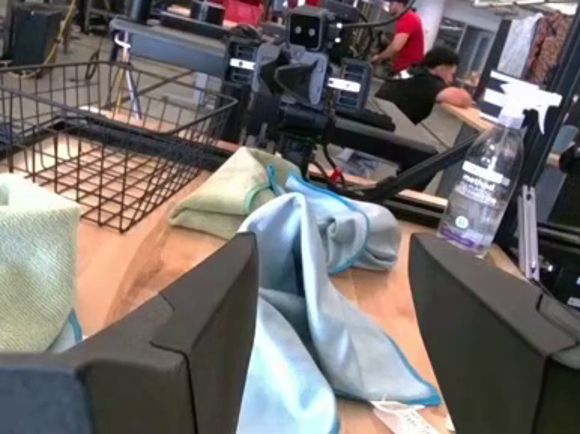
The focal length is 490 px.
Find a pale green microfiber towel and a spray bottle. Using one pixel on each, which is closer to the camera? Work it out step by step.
Pale green microfiber towel: at (232, 194), depth ~ 54.9 cm
Spray bottle: at (486, 185), depth ~ 69.1 cm
Compare the depths: 54.9 < 69.1
Closer to the camera: pale green microfiber towel
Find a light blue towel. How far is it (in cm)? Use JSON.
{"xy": [325, 356], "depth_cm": 36.7}
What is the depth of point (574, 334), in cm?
6.2
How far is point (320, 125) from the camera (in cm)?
74.2
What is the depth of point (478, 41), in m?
4.752
